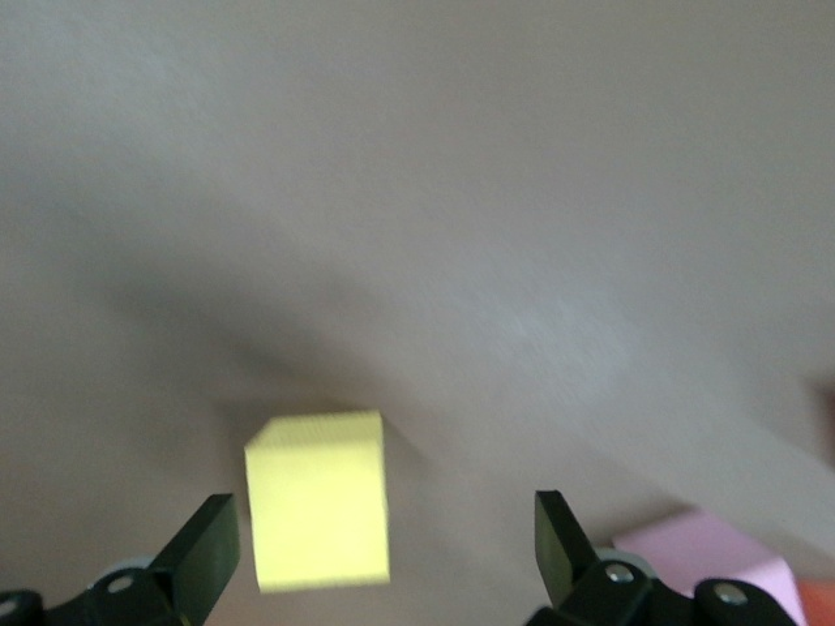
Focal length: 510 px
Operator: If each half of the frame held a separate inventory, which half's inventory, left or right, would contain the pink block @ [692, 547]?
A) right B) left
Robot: A)
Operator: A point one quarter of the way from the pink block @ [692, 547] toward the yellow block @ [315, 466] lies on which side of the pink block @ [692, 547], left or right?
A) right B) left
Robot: B)
